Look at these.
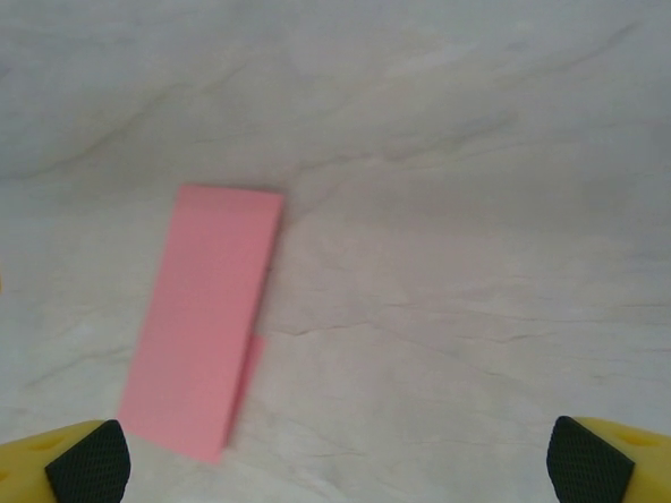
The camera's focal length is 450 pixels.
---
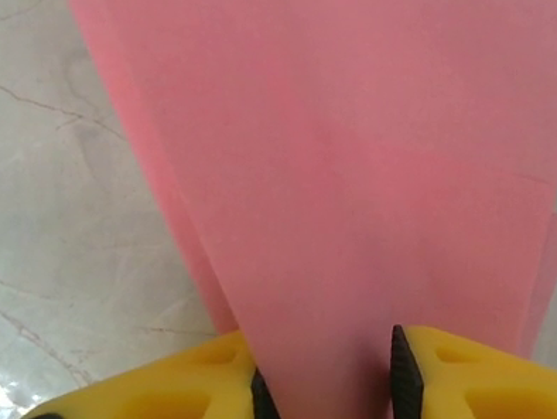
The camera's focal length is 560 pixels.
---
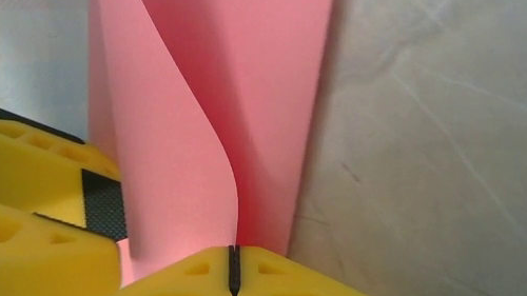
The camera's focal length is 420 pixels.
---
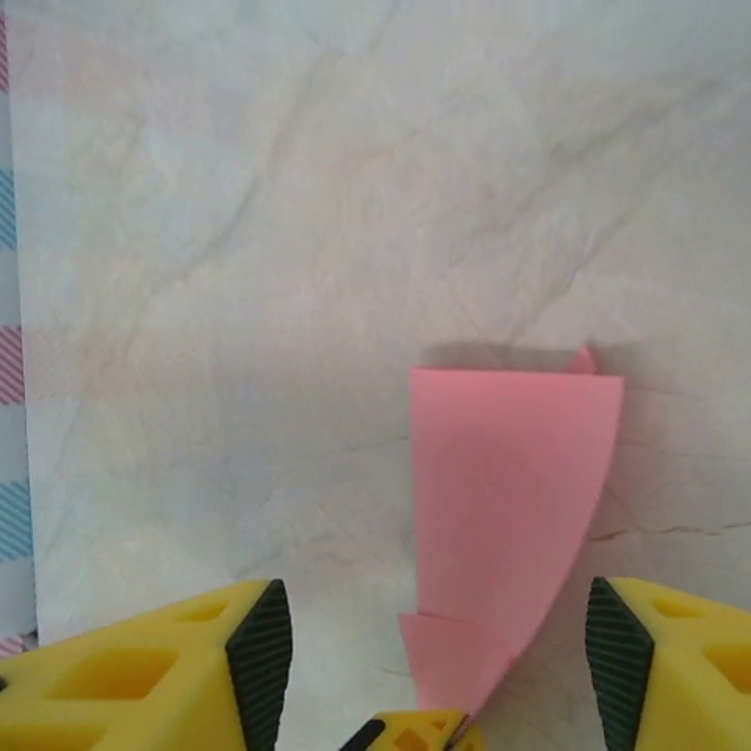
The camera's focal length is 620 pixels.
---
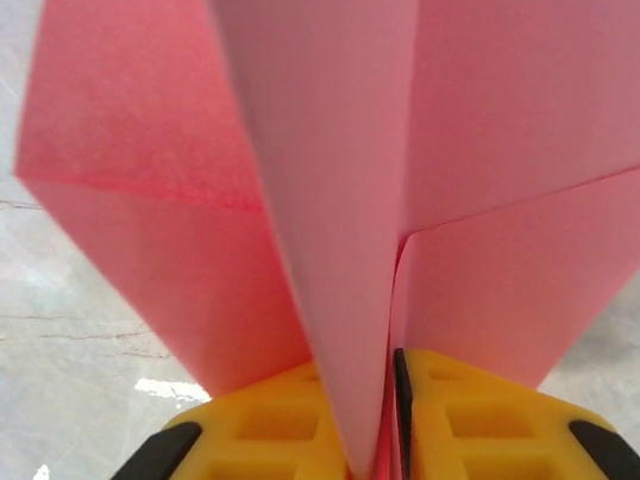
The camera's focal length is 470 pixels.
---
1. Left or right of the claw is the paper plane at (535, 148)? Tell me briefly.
It's right for the paper plane at (535, 148).
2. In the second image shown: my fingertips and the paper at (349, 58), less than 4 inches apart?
yes
